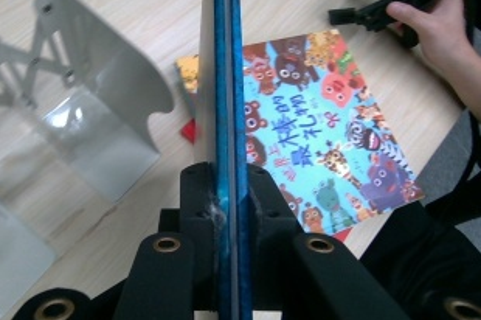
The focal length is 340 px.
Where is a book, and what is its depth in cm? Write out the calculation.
Position in the image: (323, 145)
Edge pixels: (266, 42), (359, 221)
Size in the image = √((359 − 266)² + (221 − 42)²) = 202 px
Actual size ≈ 26.3 cm
Distance from the camera = focal length × actual size ÷ size in the image = 340 × 26.3 ÷ 202 = 44.3 cm
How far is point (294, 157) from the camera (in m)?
0.415
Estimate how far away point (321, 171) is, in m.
0.417
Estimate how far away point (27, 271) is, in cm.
35.9
